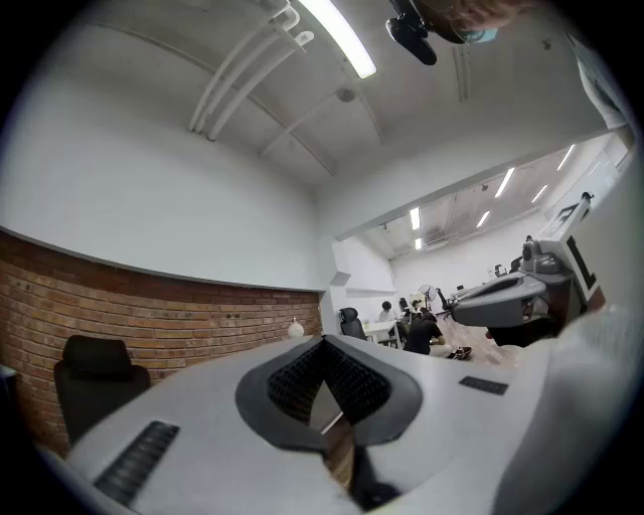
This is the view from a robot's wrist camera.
**Estimate how far the surface at (435, 176) lies from the surface at (269, 128) in the physical scene. (Unit: feet) Say it as you would aloud.**
Seven feet.

**What's the spatial distance between the surface at (337, 180) and the surface at (218, 165)? (Unit: feet) Say it as you would aloud.**
Six feet.

**How far away from the viewer does the surface at (337, 180) sit? (Unit: feet) Say it as you would aloud.**
Eight feet.

**Along the viewing direction, how far away is the surface at (453, 205)? (Unit: feet) Say it as you would aloud.**
Twelve feet.

**The surface at (269, 128) — depth? (Unit: feet) Say it as you would aloud.**
Five feet.

**Depth of the surface at (235, 237) from the viewer? (Unit: feet) Say it as you would aloud.**
Four feet.

**I want to know how far the surface at (435, 176) is from the camera. (Unit: feet) Say it as you would aloud.**
Five feet.

**Could you estimate how far the surface at (209, 138) is from the camera? (Unit: feet) Say it as you would aloud.**
Three feet.

